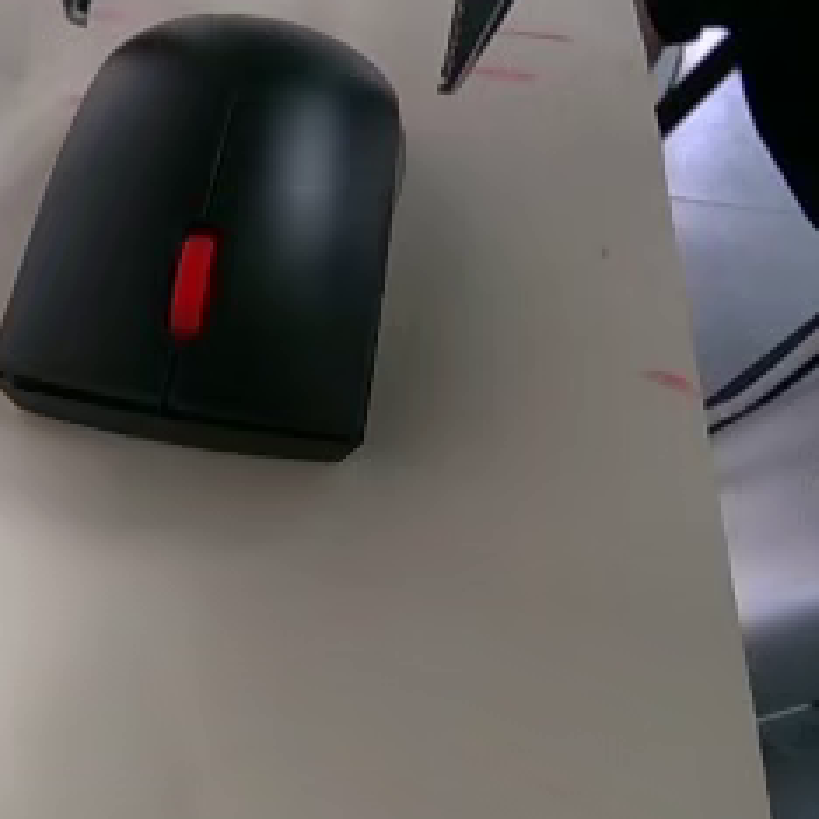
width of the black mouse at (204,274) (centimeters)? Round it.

6 centimeters

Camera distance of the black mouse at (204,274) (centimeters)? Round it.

Approximately 22 centimeters.

